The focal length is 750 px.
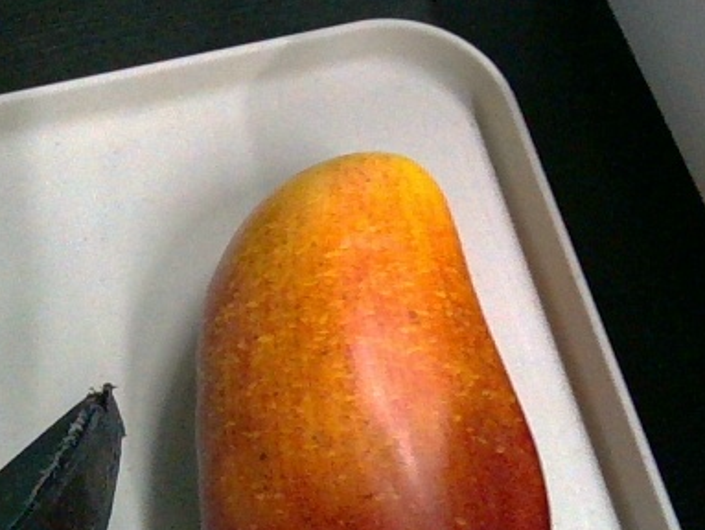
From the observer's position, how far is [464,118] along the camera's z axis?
0.658 feet

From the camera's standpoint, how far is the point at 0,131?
0.652ft

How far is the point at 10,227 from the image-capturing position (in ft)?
0.628

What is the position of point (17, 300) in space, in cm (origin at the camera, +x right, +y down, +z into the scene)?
(-8.4, 0.9, 18.5)

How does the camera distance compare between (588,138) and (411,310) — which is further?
(588,138)

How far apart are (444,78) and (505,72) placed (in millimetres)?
21

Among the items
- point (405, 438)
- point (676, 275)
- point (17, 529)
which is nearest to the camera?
point (17, 529)

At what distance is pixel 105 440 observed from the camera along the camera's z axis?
0.098 metres

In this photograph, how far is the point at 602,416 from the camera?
0.169 meters

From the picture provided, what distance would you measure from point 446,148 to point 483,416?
94 mm

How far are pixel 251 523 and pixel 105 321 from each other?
8.5 cm

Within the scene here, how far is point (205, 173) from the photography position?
19.7 centimetres

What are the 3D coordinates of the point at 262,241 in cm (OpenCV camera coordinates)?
(-1.7, -0.4, 13.8)

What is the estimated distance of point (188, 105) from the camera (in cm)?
20.4

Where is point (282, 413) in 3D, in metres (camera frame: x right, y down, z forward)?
(-0.011, 0.024, 0.119)

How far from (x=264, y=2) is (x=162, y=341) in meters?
0.106

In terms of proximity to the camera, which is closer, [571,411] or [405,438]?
[405,438]

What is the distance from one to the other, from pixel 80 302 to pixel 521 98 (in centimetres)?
13.1

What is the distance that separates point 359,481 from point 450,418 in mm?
18

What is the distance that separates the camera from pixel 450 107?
20.2cm

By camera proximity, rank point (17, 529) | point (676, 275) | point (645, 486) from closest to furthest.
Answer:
point (17, 529)
point (645, 486)
point (676, 275)

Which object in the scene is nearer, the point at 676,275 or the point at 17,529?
the point at 17,529

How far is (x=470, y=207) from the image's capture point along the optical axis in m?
0.192
